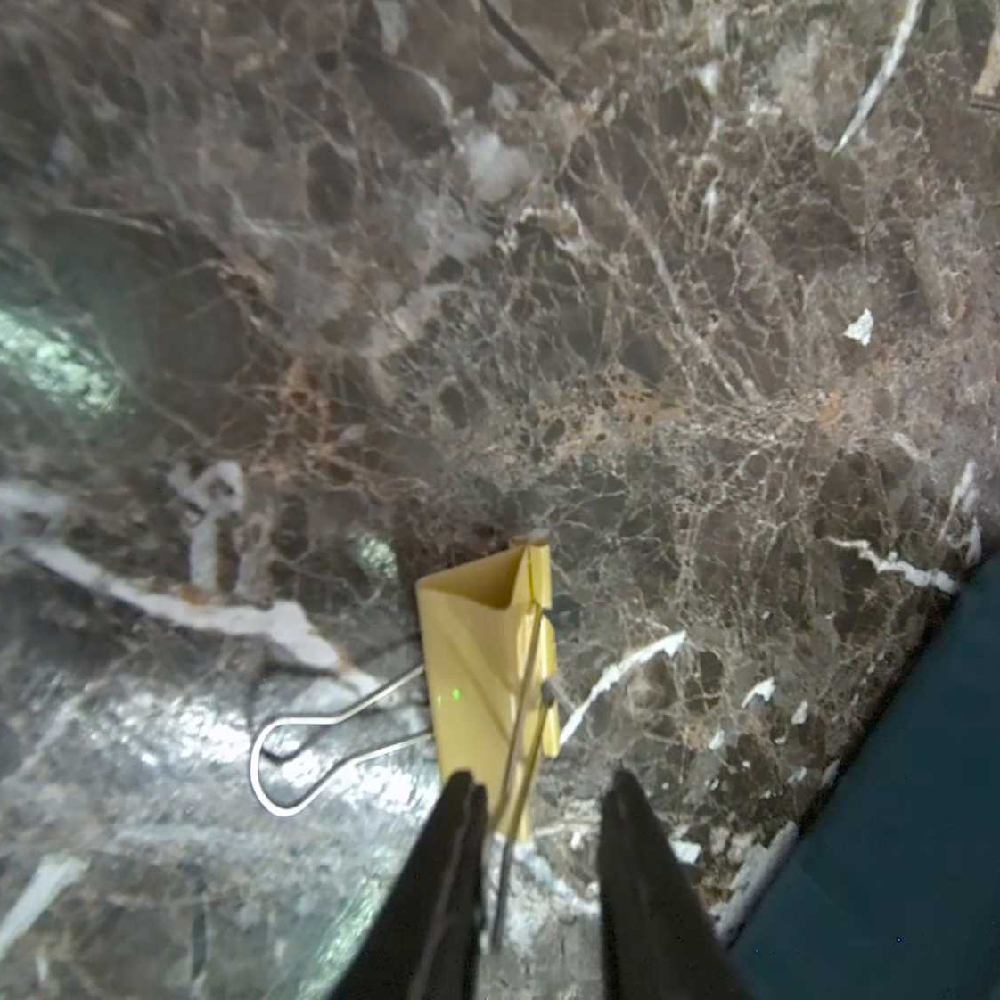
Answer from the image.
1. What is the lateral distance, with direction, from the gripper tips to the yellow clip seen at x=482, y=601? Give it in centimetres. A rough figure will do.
Close to 1 cm to the left.
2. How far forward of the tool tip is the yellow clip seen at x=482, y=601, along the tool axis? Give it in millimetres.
Estimated 22 mm.
